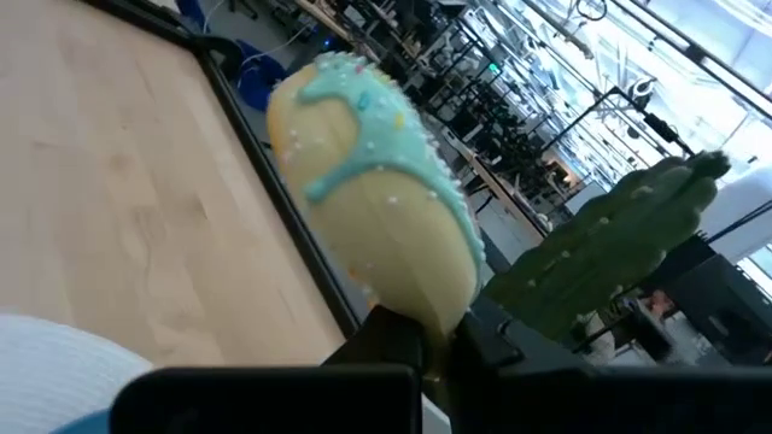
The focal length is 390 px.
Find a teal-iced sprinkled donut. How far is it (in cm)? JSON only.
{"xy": [374, 199], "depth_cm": 7.1}
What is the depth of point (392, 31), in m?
3.946
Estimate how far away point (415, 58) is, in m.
4.022
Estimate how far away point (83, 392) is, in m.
0.233
